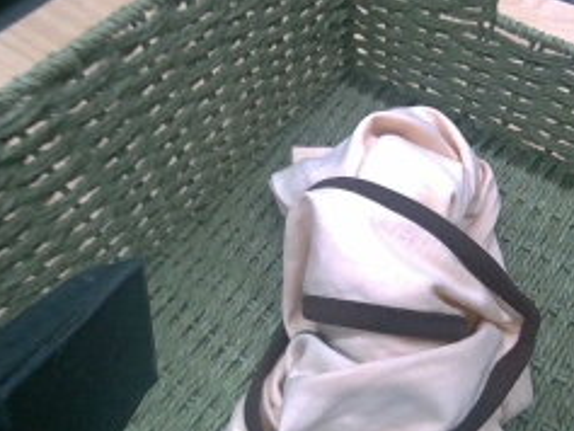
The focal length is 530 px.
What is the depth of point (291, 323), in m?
0.224
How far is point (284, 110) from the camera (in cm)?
29.9
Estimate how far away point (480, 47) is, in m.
0.269
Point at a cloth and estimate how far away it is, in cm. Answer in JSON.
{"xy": [391, 381], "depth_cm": 16.4}
